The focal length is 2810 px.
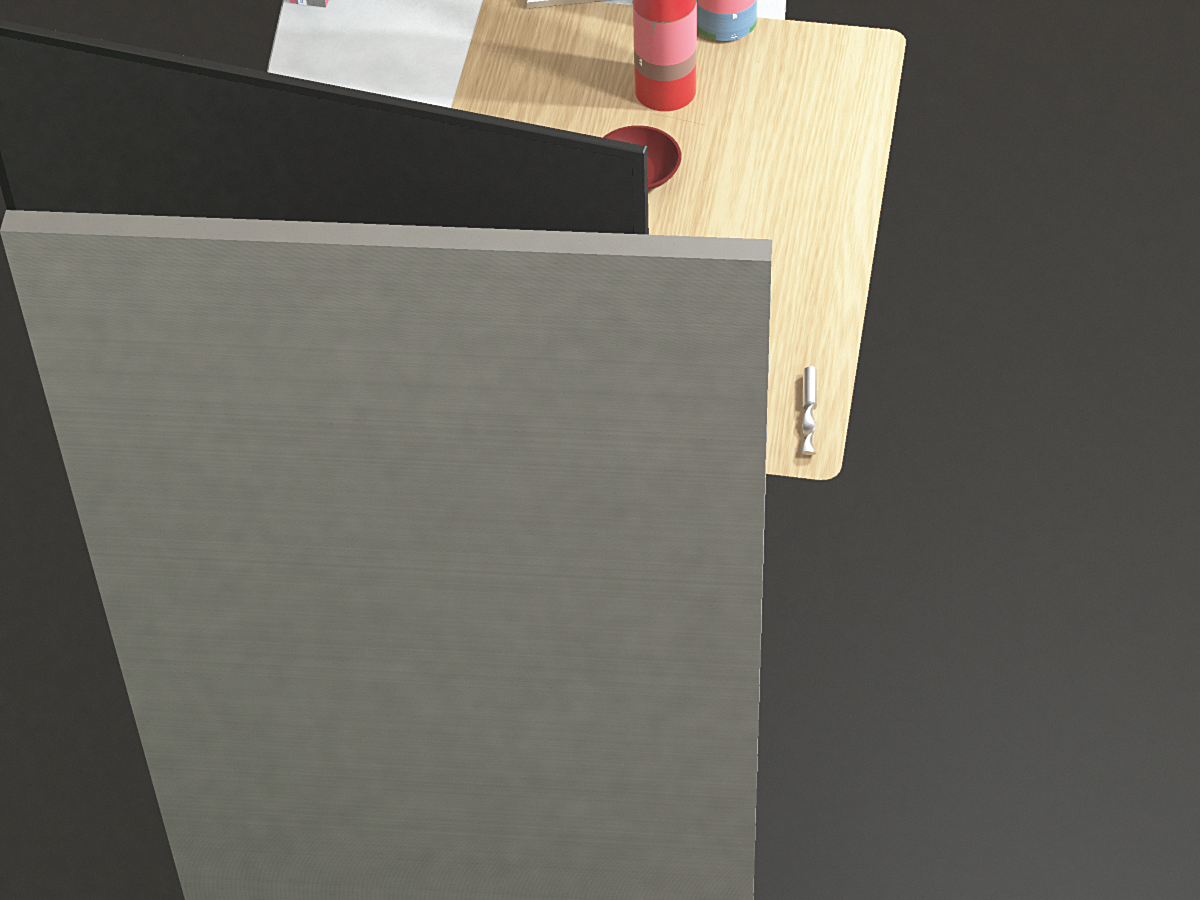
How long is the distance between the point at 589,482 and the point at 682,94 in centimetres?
73.2

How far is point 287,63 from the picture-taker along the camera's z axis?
278.0 cm

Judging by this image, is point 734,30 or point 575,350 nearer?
point 575,350

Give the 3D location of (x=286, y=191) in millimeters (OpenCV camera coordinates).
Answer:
(-240, -198, 2151)

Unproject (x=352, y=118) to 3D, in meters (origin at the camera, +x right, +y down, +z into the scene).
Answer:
(-0.182, -0.244, 2.066)

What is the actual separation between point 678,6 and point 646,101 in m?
0.128

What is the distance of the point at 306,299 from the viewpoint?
195.0 centimetres

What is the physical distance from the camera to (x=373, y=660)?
2.285 meters

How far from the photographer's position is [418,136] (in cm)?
205.9

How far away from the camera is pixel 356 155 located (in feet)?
6.874

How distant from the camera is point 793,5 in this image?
3910 mm

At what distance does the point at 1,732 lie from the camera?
3174 mm

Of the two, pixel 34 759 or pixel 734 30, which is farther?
pixel 34 759

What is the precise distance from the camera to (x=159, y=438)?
2.083 metres

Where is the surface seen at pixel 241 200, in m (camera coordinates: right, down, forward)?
(-0.277, -0.193, 2.175)

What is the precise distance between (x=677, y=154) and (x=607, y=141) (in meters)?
0.650

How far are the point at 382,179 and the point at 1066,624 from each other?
1381 millimetres

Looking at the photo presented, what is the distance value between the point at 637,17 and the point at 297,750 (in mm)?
767

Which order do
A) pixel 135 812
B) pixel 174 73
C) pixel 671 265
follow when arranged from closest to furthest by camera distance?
pixel 671 265, pixel 174 73, pixel 135 812

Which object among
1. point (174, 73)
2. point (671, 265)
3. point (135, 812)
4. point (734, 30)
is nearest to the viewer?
point (671, 265)

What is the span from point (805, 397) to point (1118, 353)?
1.119 meters

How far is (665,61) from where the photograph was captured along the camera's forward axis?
2.671m

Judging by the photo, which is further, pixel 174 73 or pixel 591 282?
pixel 174 73
